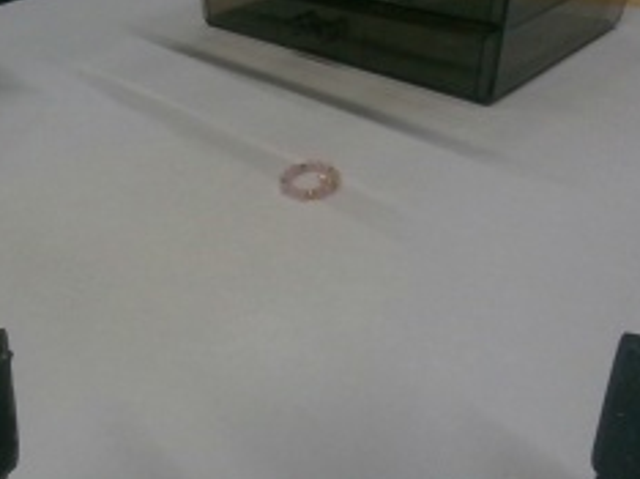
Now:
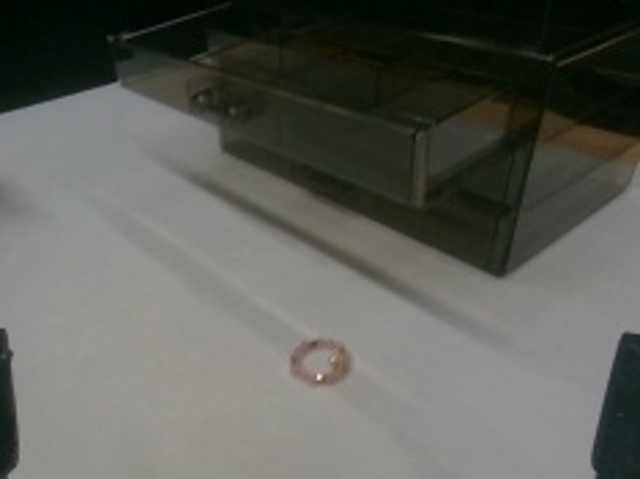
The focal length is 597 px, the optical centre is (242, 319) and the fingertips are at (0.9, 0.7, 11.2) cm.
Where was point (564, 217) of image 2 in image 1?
[552, 47]
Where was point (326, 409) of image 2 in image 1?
[318, 219]
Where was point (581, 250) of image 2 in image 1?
[569, 81]
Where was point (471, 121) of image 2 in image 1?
out of view
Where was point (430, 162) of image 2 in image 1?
out of view
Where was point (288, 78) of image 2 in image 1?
out of view
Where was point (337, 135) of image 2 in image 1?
out of view
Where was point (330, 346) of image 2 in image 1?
[319, 167]
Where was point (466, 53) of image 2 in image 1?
out of view
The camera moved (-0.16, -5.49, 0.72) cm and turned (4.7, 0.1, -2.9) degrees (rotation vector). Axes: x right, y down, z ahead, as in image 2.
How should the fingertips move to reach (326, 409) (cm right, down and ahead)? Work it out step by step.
Match in image 1: (318, 219)
Lens distortion: small
Corrected for the turn = (318, 219) rotated by (-4.7, -0.1, 2.9) degrees = (320, 273)
Shift in y = 273 - 409 = -136 px
Pixels from centre = 273 - 319 = -46 px
Depth = (focal length · move down - pixels from centre · move ahead) / shift = (597 · (-5.49) - (-46) · 0.72) / (-136) = (-3277.53 - (-33.12)) / (-136) = -3244.41 / (-136) = 23.9 cm
Right of the camera = (x - centre x) · depth / focal length = (326 - 242) · 23.9 / 597 = 3.4 cm
Down from the camera = (y - centre y) · depth / focal length = (409 - 319) · 23.9 / 597 = 3.6 cm
From the fingertips = (right, down, depth) - fingertips = (3.4, 3.6, 23.9) - (0.9, 0.7, 11.2) = (2.5, 2.9, 12.7) cm
If I closed now, would that point be between the fingertips? no
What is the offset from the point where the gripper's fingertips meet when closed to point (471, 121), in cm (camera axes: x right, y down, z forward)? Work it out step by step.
Match in image 1: out of view, so can't triangulate
Depth ≈ 22.5 cm
Right of the camera = (x - centre x) · depth / focal length = (471 - 242) · 22.5 / 597 = 8.6 cm
Down from the camera = (y - centre y) · depth / focal length = (121 - 319) · 22.5 / 597 = -7.5 cm
From the fingertips = (right, down, depth) - fingertips = (8.6, -7.5, 22.5) - (0.9, 0.7, 11.2) = (7.7, -8.2, 11.3) cm
If I closed now, would that point be between the fingertips? no
